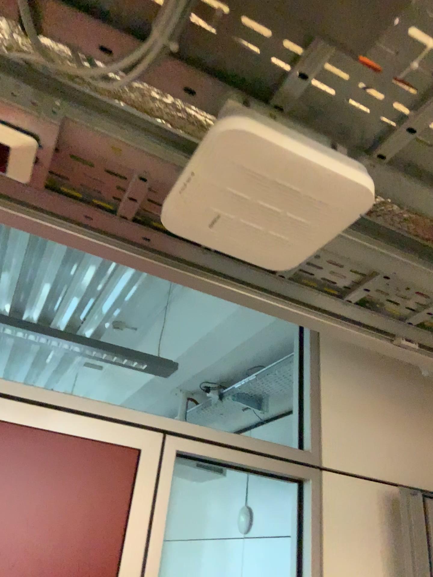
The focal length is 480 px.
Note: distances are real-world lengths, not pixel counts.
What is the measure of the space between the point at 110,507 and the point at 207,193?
819 millimetres

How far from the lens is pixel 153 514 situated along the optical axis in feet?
3.64

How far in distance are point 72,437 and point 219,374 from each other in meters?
2.23

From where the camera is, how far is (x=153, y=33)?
0.51 meters

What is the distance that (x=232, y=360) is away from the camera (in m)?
3.04

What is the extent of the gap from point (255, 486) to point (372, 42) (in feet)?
9.82

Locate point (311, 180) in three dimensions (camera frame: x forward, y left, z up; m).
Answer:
(0.56, -0.11, 0.12)

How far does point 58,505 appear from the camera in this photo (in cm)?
104

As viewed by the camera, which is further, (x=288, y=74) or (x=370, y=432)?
(x=370, y=432)

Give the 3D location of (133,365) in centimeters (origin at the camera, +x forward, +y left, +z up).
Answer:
(233, 40, -40)

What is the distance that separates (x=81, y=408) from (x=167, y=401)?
8.63 ft

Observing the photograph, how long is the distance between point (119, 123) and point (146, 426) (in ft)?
2.58

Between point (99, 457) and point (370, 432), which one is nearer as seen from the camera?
point (99, 457)

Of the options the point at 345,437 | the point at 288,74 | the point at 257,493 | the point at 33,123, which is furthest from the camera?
the point at 257,493

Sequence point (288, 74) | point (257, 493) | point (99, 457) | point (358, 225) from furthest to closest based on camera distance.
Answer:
point (257, 493) > point (99, 457) > point (358, 225) > point (288, 74)

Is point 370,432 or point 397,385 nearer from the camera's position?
point 370,432

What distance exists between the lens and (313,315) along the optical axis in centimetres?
98

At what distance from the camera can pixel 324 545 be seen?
126 cm

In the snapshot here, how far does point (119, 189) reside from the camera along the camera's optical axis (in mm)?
741

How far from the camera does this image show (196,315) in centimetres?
275

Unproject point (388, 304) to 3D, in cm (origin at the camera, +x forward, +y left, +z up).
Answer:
(93, -33, -4)

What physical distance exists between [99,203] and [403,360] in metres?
0.90

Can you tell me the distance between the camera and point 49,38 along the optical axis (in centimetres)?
56
